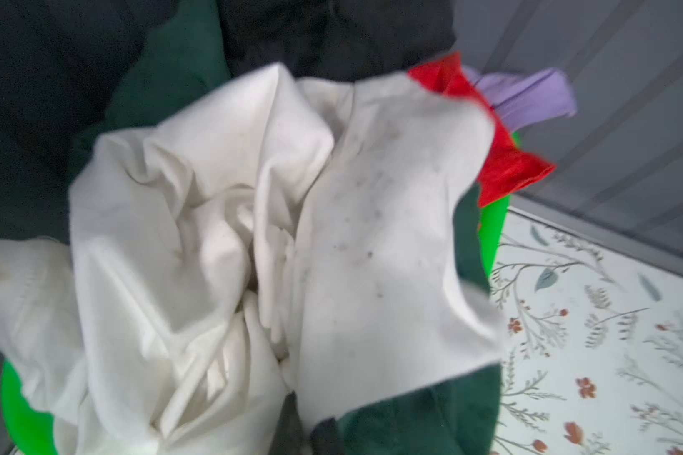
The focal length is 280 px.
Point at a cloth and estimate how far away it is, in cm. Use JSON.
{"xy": [535, 98], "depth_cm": 21.1}
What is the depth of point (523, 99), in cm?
21.4
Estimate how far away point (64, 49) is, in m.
0.19
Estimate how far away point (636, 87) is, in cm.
22.2
